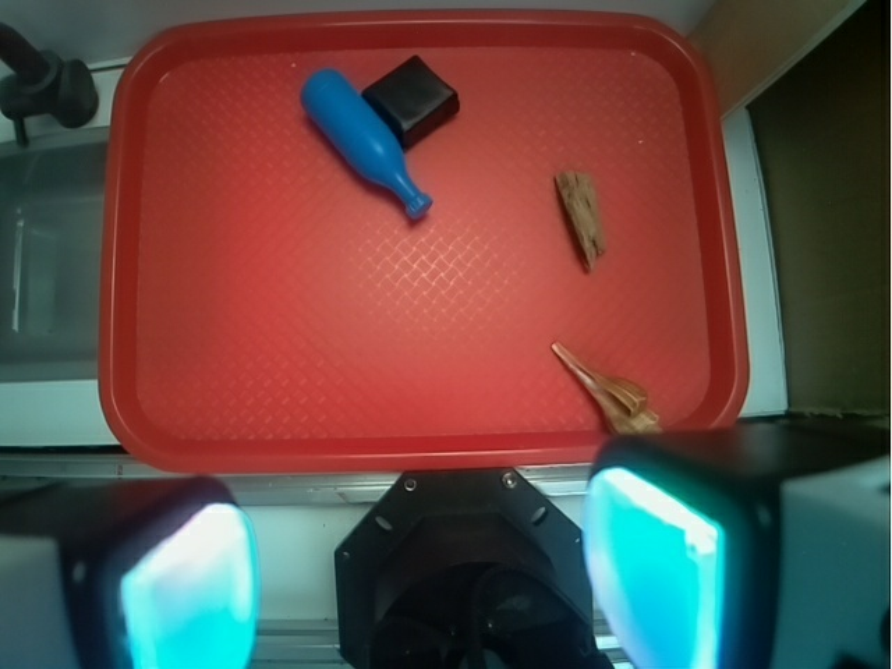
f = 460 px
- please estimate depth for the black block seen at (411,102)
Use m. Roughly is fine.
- 0.29m from the camera.
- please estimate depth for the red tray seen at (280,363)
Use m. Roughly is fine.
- 0.30m from the camera.
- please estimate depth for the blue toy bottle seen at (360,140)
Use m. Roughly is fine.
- 0.28m from the camera.
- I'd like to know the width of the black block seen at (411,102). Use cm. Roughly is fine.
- My estimate is 5cm.
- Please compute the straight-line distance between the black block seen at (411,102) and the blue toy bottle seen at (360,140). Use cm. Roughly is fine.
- Just about 4cm.
